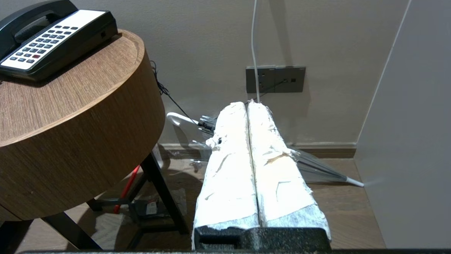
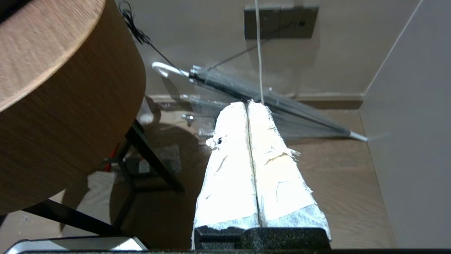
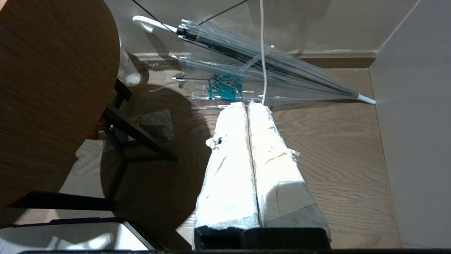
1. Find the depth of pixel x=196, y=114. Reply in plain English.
In this image, the depth of pixel x=196, y=114 is roughly 77.6 centimetres.
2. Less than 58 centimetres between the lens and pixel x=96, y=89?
Yes.
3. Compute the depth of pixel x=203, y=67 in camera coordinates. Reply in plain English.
The camera sees pixel x=203, y=67 at a depth of 66.0 centimetres.
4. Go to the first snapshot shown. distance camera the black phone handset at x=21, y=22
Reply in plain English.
The camera depth at the black phone handset at x=21, y=22 is 44.9 centimetres.
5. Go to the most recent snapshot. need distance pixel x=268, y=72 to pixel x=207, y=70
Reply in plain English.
In the real scene, pixel x=268, y=72 and pixel x=207, y=70 are separated by 16.4 centimetres, point to point.
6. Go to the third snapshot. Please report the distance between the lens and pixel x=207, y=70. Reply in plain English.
From where the picture was taken, pixel x=207, y=70 is about 66.8 centimetres away.
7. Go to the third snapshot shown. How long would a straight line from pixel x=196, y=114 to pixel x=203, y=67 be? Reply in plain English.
Between pixel x=196, y=114 and pixel x=203, y=67, the distance is 17.1 centimetres.
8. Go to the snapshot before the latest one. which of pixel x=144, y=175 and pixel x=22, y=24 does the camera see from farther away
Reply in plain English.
Of the pair pixel x=144, y=175 and pixel x=22, y=24, the one farther out is pixel x=144, y=175.
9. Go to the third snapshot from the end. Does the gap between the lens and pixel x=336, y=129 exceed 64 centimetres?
Yes.
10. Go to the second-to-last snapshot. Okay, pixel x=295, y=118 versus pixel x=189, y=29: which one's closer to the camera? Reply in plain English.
When pixel x=295, y=118 and pixel x=189, y=29 are compared by distance to the camera, the closer is pixel x=189, y=29.
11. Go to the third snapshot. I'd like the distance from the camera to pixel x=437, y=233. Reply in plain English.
Pixel x=437, y=233 appears at a camera distance of 49.9 centimetres.
